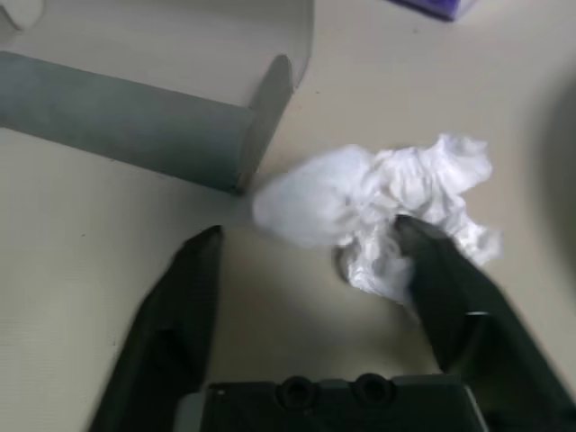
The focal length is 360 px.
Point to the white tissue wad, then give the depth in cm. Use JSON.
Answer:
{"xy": [387, 198], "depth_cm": 13.1}

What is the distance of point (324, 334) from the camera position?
119 millimetres

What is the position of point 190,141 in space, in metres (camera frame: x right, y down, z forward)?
(-0.034, -0.027, 0.127)

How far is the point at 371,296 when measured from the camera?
0.408ft

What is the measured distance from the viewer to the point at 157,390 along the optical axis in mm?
77

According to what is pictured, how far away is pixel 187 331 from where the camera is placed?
88 millimetres

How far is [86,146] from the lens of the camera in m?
0.154

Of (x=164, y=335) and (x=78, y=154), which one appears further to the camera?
(x=78, y=154)

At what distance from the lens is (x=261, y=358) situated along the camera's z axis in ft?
0.382

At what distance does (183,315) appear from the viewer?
0.288 feet

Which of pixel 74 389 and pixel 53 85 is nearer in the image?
pixel 74 389

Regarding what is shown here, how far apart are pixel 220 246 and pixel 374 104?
0.098 m

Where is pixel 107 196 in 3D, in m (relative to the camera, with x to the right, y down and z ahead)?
(-0.074, -0.008, 0.147)

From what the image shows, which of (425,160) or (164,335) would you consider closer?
(164,335)

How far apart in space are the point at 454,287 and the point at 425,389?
33mm

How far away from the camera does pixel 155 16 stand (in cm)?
19.4

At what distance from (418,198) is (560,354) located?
6.7 centimetres
